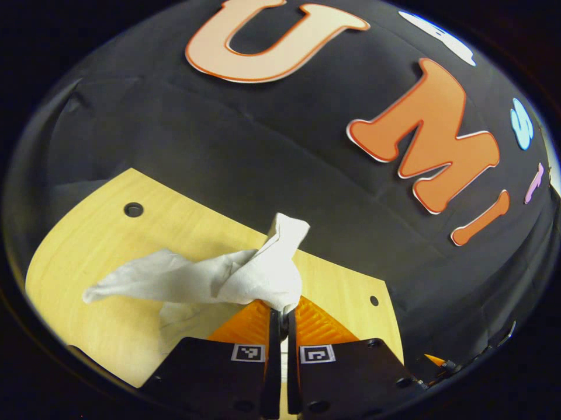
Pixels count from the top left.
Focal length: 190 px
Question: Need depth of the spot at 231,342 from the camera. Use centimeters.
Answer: Somewhere near 6.6 cm.

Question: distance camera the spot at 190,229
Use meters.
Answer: 0.479 m or so.

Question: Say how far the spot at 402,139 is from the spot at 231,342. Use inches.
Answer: They're about 16.3 in apart.

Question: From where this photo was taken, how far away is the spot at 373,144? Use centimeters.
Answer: It's roughly 31.2 cm from the lens.

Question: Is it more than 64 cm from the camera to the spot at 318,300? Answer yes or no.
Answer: no

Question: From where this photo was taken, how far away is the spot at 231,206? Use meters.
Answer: Maybe 0.511 m.

